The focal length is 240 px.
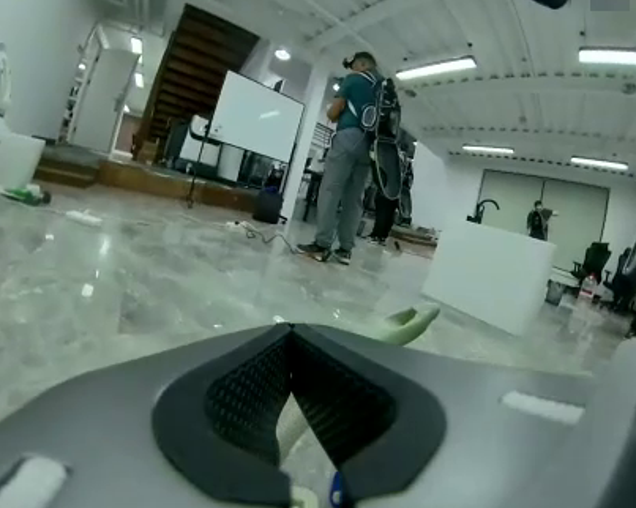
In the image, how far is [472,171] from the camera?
5281mm

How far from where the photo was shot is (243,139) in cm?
250.0

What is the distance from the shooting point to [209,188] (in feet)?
8.914

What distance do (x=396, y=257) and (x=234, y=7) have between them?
3.874 meters

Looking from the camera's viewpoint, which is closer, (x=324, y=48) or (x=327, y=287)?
(x=327, y=287)

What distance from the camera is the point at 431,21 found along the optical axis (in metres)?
1.834

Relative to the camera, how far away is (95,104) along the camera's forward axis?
2450mm

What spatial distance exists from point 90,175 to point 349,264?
2.676 metres

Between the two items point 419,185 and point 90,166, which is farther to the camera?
point 419,185

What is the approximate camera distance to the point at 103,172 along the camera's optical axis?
1903mm

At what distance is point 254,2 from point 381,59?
1950mm

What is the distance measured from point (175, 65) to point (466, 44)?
4.267 meters

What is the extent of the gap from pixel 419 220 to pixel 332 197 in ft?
17.179

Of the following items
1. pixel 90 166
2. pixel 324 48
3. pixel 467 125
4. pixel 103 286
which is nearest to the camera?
pixel 103 286

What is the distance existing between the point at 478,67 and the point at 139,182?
4.660m

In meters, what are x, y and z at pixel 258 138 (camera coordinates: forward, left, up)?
(2.602, 0.718, 1.404)

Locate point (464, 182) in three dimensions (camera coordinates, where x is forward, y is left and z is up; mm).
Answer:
(5432, -3754, 1689)

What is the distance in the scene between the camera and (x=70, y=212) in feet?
3.049

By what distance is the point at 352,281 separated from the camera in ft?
4.963

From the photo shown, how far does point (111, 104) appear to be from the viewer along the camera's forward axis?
102.18 inches

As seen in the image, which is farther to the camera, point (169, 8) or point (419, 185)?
point (419, 185)

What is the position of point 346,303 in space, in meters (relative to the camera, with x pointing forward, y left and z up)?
(1.154, -0.137, -0.239)

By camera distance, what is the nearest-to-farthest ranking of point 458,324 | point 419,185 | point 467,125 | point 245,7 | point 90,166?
point 458,324, point 90,166, point 245,7, point 467,125, point 419,185
